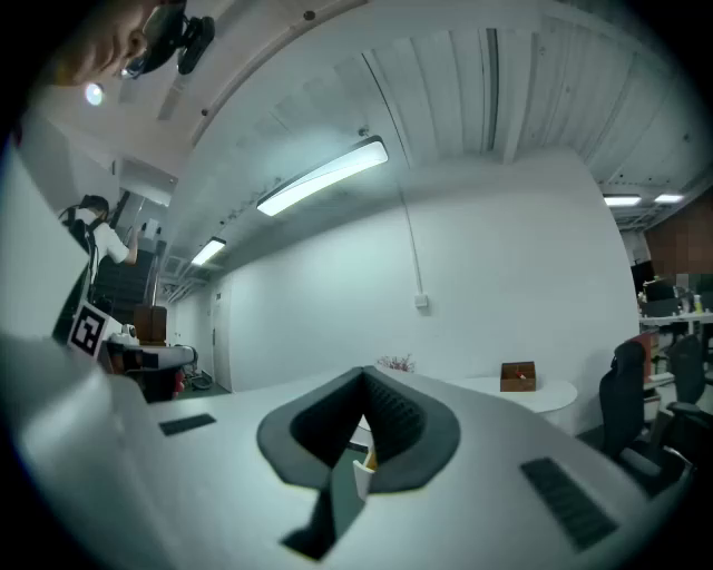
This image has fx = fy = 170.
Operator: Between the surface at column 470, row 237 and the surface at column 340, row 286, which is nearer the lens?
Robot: The surface at column 470, row 237.
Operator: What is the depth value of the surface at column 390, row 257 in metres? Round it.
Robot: Approx. 1.4 metres.
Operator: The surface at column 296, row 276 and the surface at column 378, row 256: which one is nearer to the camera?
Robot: The surface at column 378, row 256.
